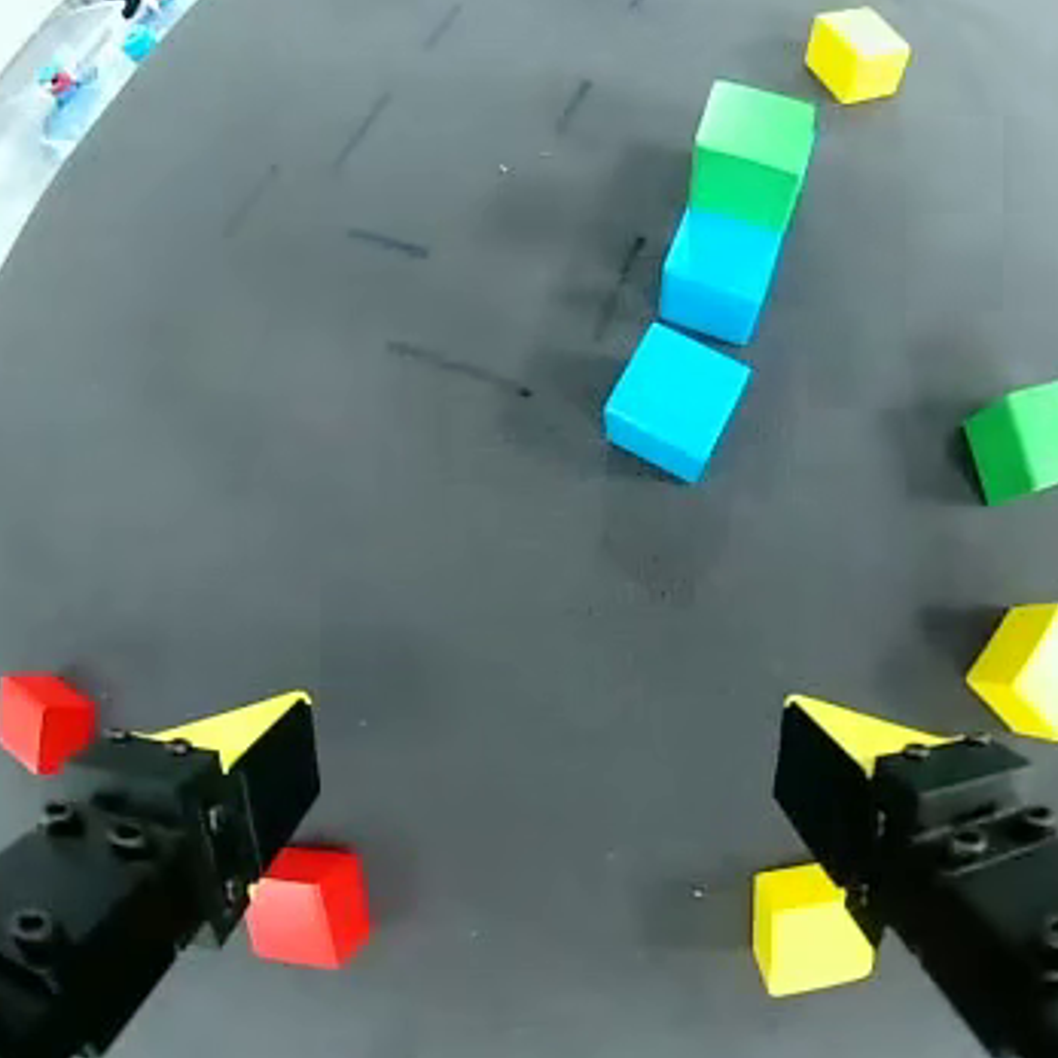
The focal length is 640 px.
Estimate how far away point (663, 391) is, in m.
0.166
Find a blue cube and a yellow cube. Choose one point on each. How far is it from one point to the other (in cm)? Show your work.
Blue cube: at (675, 397), depth ≈ 16.5 cm
Yellow cube: at (858, 53), depth ≈ 18.9 cm
Gap in the image plane ≈ 16.8 cm
Depth gap = 18.9 − 16.5 = 2.4 cm
Straight-line distance = √(gap in the image plane² + depth gap²) = √(16.8² + 2.4²) = 17.0 cm
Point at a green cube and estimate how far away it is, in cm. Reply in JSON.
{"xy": [1025, 440], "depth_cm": 15.0}
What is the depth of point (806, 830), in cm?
8.7
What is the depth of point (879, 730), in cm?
8.3
